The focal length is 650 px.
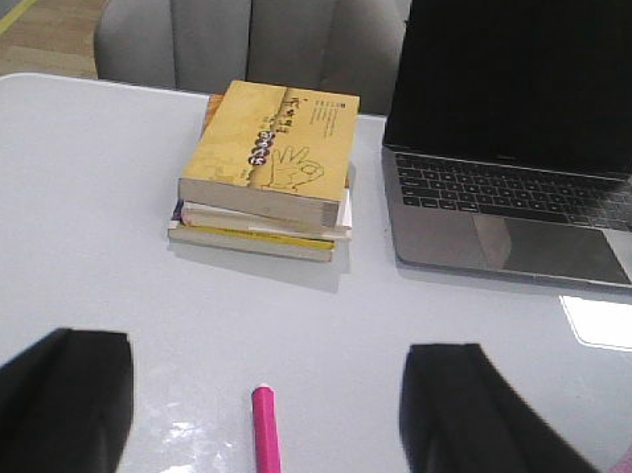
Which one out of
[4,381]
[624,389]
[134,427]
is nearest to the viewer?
[4,381]

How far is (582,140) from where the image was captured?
0.77 meters

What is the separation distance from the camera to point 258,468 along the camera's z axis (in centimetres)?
42.2

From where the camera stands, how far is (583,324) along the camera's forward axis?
59.0cm

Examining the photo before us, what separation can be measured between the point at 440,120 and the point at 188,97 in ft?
1.03

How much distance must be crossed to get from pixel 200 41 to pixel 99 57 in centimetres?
17.1

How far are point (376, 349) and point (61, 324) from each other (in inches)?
9.79

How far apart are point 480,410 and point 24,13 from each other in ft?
10.20

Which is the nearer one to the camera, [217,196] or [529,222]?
[217,196]

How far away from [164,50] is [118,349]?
976mm

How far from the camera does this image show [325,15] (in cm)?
102.9

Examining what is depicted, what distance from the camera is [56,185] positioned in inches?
24.84

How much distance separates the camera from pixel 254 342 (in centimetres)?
51.2

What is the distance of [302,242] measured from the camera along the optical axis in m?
0.59

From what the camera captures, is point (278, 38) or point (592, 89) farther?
point (278, 38)

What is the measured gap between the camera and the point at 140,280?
54.6cm

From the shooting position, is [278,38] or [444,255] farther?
[278,38]

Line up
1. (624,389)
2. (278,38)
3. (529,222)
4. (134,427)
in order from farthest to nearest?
1. (278,38)
2. (529,222)
3. (624,389)
4. (134,427)

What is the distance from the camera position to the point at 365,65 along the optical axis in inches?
39.63

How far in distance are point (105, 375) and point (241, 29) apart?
40.11 inches

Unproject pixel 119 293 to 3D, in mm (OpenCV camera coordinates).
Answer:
(-162, 48, 530)

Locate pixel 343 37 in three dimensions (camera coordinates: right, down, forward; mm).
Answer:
(42, -313, 1023)

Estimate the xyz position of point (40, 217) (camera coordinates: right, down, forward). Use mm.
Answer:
(-255, -18, 589)
